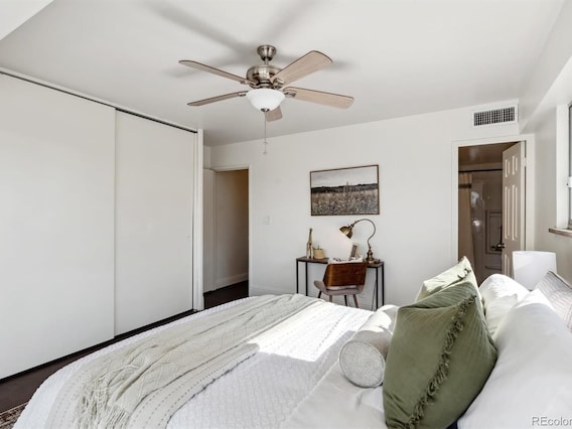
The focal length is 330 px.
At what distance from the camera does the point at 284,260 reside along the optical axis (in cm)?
462

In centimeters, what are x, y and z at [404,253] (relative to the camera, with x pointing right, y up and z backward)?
(137, -45, -383)

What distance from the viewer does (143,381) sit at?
1.24 metres

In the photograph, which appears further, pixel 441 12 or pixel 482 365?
pixel 441 12

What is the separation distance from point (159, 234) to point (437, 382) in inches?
137

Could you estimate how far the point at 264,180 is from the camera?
4776 mm

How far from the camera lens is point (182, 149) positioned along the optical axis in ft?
13.4

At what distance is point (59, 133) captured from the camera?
9.09 feet

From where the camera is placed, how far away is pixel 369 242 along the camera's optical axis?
4.03 m

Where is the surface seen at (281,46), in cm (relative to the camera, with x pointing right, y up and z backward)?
(-3, 112, -217)

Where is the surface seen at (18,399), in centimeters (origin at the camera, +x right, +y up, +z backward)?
(-187, -129, -221)

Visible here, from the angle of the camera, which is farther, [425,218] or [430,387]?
[425,218]

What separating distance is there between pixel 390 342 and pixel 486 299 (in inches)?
29.2

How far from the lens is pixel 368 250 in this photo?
403cm

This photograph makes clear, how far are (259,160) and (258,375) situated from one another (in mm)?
3786

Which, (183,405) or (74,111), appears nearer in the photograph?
(183,405)

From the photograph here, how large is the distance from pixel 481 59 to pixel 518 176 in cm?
154

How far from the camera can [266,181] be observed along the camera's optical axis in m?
4.76

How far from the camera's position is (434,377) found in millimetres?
912

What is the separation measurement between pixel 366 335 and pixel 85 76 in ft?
9.24

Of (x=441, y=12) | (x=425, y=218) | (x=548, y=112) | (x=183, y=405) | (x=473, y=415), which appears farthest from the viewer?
(x=425, y=218)

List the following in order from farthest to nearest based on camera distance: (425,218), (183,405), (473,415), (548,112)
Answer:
(425,218), (548,112), (183,405), (473,415)

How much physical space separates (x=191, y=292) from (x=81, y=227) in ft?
5.59
